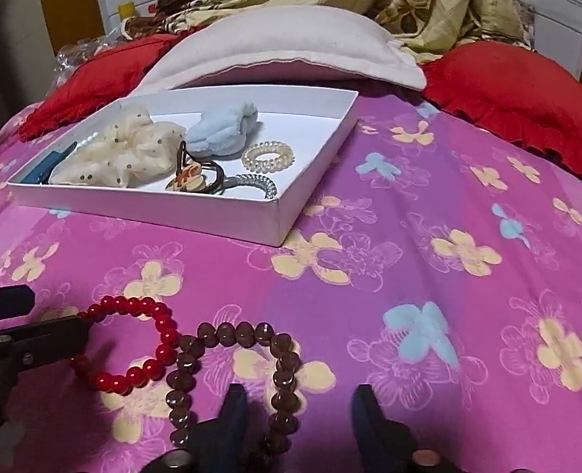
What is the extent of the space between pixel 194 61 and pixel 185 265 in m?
0.374

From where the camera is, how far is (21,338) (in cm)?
10.8

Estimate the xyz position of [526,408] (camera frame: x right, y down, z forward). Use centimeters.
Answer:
(11.0, 7.2, 11.1)

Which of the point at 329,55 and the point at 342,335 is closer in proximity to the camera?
the point at 342,335

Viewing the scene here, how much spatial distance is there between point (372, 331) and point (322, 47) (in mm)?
380

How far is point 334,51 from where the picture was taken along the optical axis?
15.23 inches

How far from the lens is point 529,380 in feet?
0.398

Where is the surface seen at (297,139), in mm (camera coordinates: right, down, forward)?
(5, -92, 308)

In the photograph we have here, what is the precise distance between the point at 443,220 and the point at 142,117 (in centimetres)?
28.1

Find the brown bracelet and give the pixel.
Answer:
[230,374]

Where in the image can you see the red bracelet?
[133, 342]

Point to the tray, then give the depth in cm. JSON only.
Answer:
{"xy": [159, 217], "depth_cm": 21.9}

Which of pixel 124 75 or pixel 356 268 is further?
pixel 124 75

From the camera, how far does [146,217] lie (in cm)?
22.5

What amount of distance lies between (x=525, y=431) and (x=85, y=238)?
0.304 meters

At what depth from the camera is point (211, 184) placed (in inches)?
9.24

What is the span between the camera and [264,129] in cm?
33.1

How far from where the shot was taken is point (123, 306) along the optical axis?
169mm

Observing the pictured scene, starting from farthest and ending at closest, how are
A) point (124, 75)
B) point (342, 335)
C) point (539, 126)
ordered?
1. point (124, 75)
2. point (539, 126)
3. point (342, 335)

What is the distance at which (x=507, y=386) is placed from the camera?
121mm
